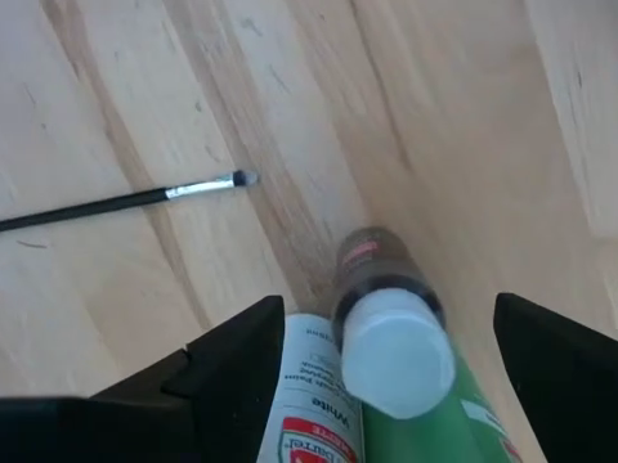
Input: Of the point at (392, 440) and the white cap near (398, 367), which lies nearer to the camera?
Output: white cap near (398, 367)
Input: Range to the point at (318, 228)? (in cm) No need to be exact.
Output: 19
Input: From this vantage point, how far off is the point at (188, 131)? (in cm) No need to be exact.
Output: 19
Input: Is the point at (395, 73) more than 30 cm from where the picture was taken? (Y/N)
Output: N
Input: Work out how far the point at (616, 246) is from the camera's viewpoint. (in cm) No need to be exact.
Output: 18
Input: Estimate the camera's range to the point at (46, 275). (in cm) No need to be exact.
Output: 21
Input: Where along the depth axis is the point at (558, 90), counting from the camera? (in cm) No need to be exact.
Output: 17
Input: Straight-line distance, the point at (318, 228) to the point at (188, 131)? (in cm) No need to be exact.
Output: 7
